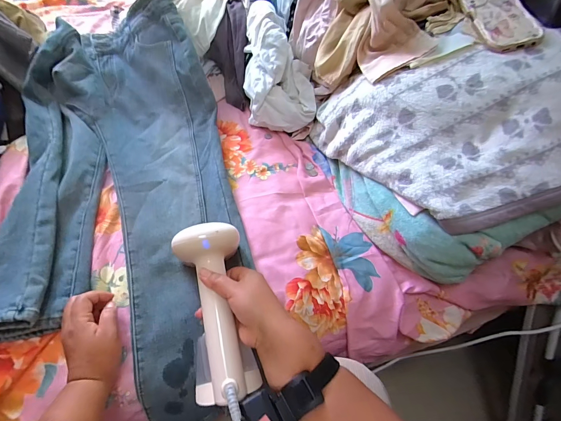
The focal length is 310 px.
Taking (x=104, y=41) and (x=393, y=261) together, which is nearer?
(x=393, y=261)

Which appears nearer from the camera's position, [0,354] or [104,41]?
[0,354]

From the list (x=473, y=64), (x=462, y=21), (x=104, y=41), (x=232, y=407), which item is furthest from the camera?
(x=104, y=41)

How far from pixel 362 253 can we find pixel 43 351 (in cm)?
50.0

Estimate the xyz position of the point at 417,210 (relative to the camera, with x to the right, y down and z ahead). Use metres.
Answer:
(0.207, 0.001, 0.470)

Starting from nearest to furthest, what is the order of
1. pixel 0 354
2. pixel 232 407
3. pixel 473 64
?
pixel 232 407 < pixel 0 354 < pixel 473 64

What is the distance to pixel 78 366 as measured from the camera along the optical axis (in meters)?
0.389

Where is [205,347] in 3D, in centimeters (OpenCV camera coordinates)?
(-9.6, 17.4, 40.1)

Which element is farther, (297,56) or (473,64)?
(297,56)

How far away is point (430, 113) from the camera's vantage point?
508 millimetres

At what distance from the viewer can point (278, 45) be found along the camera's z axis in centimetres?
67.8

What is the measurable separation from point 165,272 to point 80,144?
32.4cm

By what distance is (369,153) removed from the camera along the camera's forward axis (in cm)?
55.8

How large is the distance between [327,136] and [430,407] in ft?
3.343

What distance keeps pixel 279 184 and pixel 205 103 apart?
276 mm

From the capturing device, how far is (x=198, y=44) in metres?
0.752

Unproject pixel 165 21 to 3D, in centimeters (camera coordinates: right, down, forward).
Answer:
(-26.4, -43.3, 71.0)

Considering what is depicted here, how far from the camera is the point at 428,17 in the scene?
586 millimetres

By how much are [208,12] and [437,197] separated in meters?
0.682

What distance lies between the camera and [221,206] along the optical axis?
1.898ft

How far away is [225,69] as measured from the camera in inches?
30.15

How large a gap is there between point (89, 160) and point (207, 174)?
22.2cm

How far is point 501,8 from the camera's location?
0.555m
